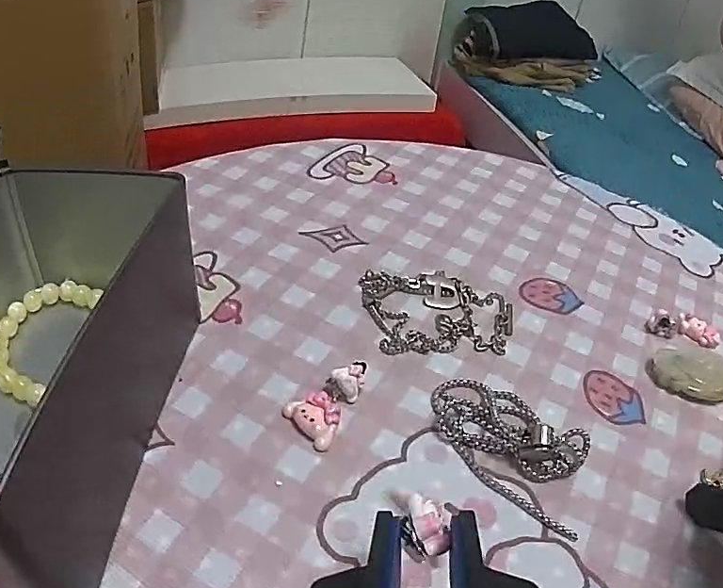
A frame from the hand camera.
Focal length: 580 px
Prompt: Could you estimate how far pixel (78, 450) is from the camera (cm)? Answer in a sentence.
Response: Looking through the camera, pixel (78, 450) is about 14.3 centimetres away.

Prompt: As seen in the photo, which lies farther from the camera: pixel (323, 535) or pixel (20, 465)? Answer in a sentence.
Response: Of pixel (323, 535) and pixel (20, 465), the one with the larger depth is pixel (323, 535).

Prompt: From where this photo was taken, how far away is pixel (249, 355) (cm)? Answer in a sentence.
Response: The depth of pixel (249, 355) is 23.4 centimetres.

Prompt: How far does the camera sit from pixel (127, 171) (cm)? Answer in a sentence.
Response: The distance between the camera and pixel (127, 171) comes out to 21.0 centimetres.

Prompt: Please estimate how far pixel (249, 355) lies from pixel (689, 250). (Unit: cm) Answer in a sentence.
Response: Pixel (689, 250) lies at a distance from pixel (249, 355) of about 28.0 centimetres.

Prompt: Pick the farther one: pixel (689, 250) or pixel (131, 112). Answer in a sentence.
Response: Seen from the camera, of pixel (689, 250) and pixel (131, 112) the further one is pixel (131, 112).

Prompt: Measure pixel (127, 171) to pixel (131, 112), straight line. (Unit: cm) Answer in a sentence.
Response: In the real scene, pixel (127, 171) and pixel (131, 112) are separated by 79.7 centimetres, point to point.

